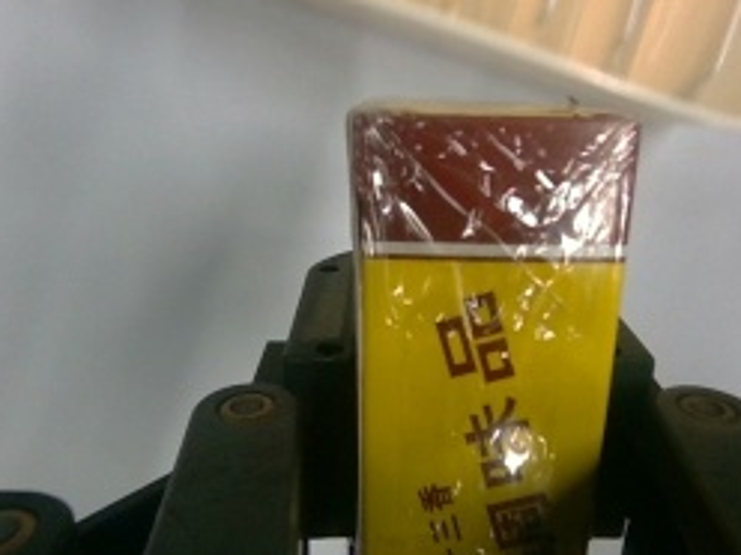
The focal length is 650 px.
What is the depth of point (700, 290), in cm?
27.1
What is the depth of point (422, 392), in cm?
7.3
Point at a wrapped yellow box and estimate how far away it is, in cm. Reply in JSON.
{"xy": [491, 389], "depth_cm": 7.2}
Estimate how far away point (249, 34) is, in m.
0.242
